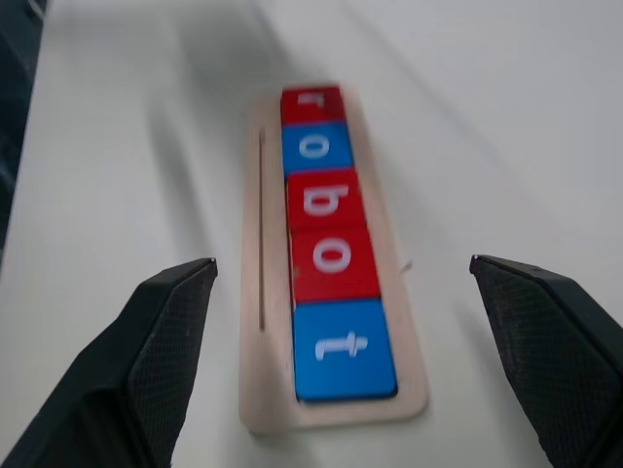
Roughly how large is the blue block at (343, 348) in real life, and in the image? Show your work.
True size ≈ 3.0 cm
Endpoints: (342, 302), (346, 398)
Size in pixels = √((346 − 342)² + (398 − 302)²) = 96 px
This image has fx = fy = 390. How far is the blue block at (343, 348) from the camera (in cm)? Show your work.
Depth = focal length × true size / size in pixels = 390 × 3.0 / 96 = 12.2 cm
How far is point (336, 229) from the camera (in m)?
0.148
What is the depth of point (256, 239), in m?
0.157
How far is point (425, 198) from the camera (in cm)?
17.0
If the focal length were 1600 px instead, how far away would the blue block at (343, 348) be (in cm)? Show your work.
Depth = focal length × true size / size in pixels = 1600 × 3.0 / 96 = 50.0 cm
